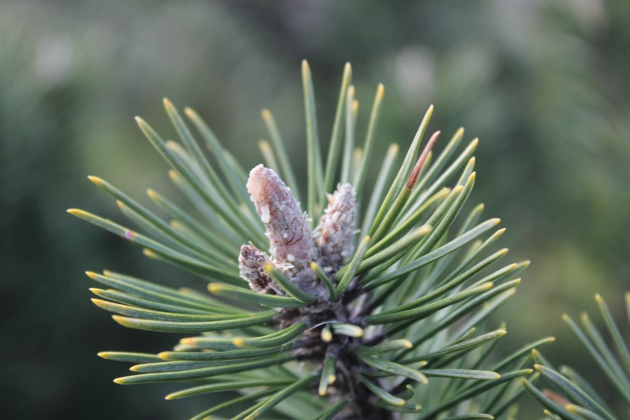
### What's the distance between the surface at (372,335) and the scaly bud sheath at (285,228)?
roughly 1.5 cm

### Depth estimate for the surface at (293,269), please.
Close to 7.8 cm.

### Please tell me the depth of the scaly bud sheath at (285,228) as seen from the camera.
7.6 cm from the camera.

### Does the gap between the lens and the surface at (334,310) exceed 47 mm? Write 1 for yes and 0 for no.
1

